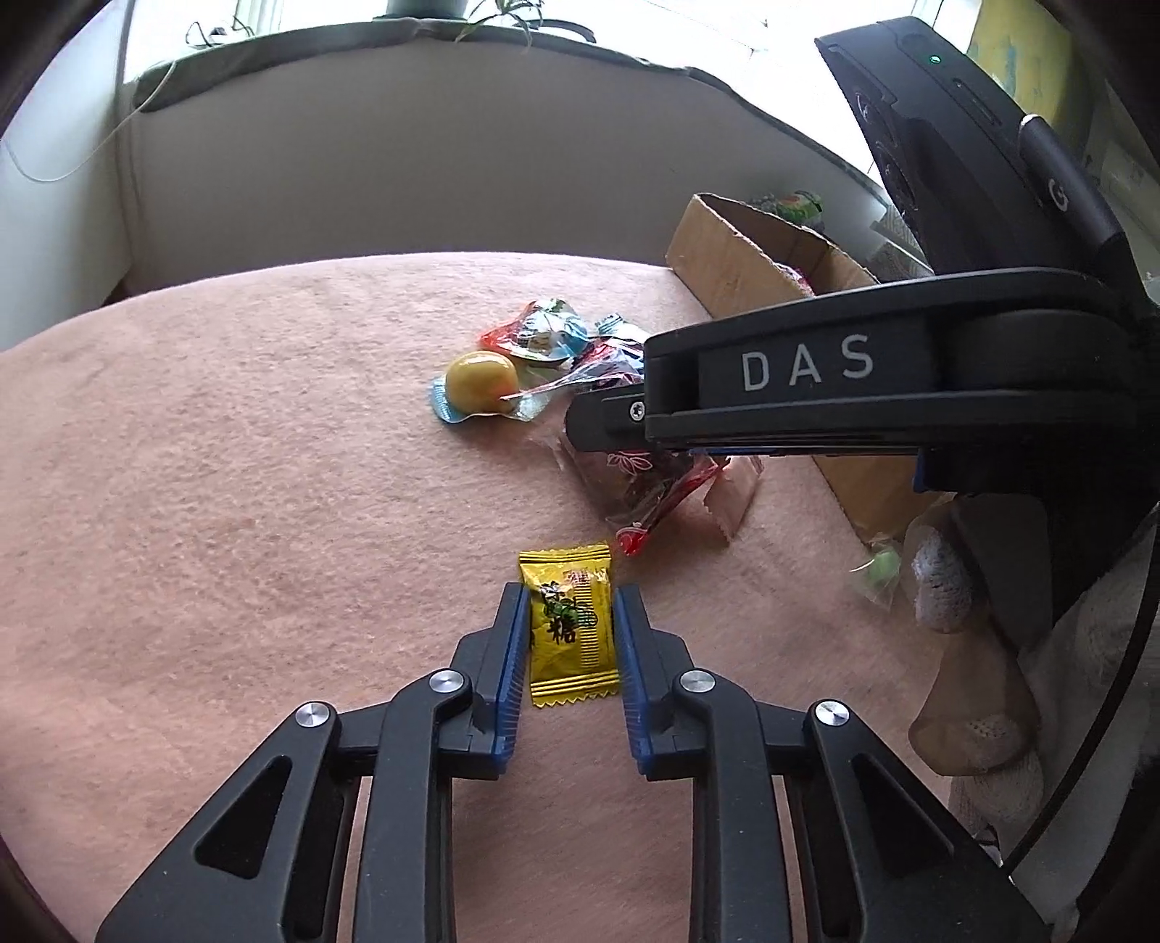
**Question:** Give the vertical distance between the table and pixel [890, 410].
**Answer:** Its height is 10.2 centimetres.

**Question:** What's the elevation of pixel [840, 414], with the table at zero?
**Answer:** It's 9.7 centimetres up.

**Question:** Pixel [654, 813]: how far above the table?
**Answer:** It's 0.0 centimetres up.

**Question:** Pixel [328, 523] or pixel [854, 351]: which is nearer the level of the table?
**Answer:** Pixel [328, 523] is lower.

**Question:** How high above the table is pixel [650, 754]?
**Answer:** Its height is 4.5 centimetres.

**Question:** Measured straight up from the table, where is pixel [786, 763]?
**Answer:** Its height is 5.0 centimetres.

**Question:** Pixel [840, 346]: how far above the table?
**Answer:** It's 10.3 centimetres up.

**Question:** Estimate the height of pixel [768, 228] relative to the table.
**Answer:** Its height is 5.3 centimetres.

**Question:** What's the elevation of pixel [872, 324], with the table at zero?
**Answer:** It's 10.8 centimetres up.

